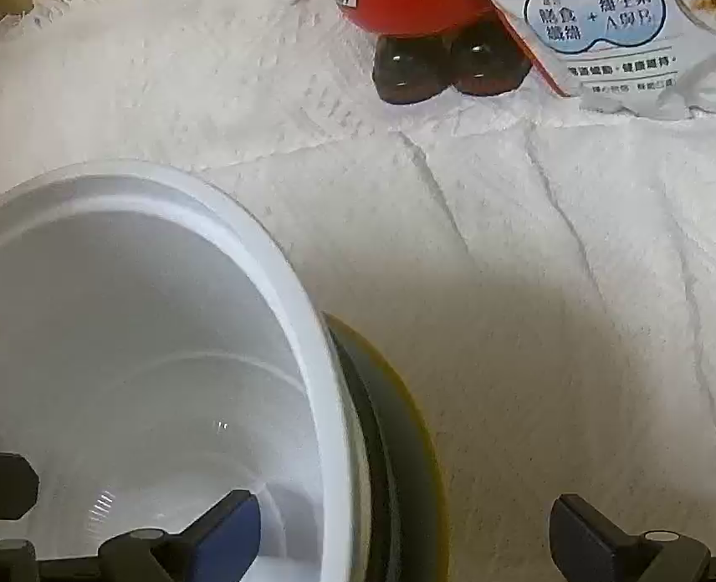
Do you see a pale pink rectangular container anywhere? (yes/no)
no
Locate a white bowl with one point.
104,328
